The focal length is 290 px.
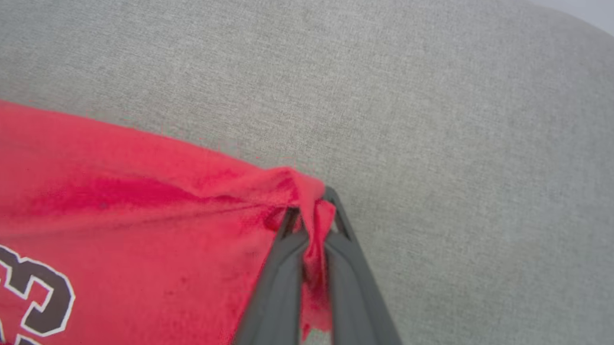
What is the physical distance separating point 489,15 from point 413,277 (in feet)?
0.821

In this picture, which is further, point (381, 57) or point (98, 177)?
point (381, 57)

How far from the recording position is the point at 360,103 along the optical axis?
22.4 centimetres

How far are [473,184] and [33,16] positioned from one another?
1.266ft

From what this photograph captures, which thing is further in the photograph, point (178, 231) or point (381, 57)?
point (381, 57)

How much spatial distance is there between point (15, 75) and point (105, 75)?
7.6cm

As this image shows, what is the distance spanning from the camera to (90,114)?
214 mm

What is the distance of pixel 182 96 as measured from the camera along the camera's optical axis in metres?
0.220

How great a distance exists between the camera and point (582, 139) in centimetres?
22.8

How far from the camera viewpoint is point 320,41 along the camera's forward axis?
24.0cm

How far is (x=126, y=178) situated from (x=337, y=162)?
0.466 feet

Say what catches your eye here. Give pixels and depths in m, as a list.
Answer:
- garment (112, 205): 0.189 m

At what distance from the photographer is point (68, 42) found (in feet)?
0.767

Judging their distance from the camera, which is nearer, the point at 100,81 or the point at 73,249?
the point at 73,249

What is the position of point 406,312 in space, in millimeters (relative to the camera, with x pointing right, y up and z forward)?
(64, -91, 185)

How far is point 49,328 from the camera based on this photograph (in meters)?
0.179

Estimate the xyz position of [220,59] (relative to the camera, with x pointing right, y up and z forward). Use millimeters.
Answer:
(-68, 89, 231)

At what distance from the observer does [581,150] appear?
8.84 inches
